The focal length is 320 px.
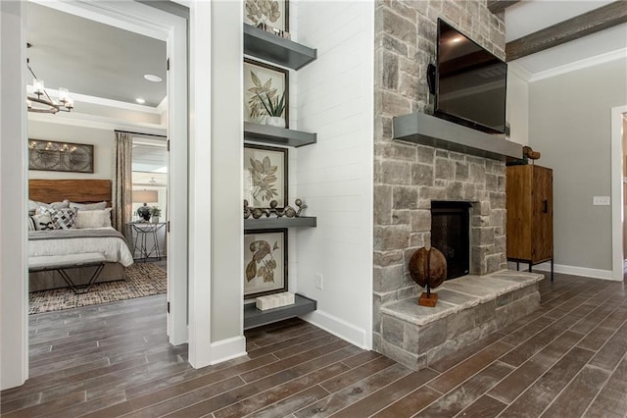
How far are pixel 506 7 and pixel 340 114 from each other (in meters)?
2.16

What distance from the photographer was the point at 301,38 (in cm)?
298

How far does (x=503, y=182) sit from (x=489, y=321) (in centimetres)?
158

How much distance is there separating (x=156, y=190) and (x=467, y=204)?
7700 mm

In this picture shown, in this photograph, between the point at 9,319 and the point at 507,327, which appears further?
the point at 507,327

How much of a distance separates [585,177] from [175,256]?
533cm

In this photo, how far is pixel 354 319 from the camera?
7.82 ft

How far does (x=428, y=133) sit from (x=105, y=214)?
5540 millimetres

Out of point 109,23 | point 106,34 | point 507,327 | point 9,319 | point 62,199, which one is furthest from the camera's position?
point 62,199

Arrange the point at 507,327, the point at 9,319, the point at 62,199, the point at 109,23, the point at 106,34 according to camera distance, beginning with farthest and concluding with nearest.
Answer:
the point at 62,199 > the point at 106,34 > the point at 507,327 > the point at 109,23 > the point at 9,319

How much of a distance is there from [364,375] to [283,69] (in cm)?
256

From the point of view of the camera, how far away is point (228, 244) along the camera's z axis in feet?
6.98

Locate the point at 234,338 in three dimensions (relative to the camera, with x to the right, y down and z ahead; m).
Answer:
(-0.53, 0.86, 2.14)

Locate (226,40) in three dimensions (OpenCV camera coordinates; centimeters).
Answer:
(-57, -111, 212)

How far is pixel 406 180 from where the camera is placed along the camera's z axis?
7.70 feet

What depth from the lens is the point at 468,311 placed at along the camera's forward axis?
2297 mm

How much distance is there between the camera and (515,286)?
272 centimetres

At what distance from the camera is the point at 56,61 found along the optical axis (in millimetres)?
4266

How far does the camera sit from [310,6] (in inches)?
113

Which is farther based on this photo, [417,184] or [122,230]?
[122,230]

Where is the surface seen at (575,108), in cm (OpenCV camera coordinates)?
(373, -143, 458)

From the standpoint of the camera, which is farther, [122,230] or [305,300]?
[122,230]

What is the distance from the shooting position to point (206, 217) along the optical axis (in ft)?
6.60
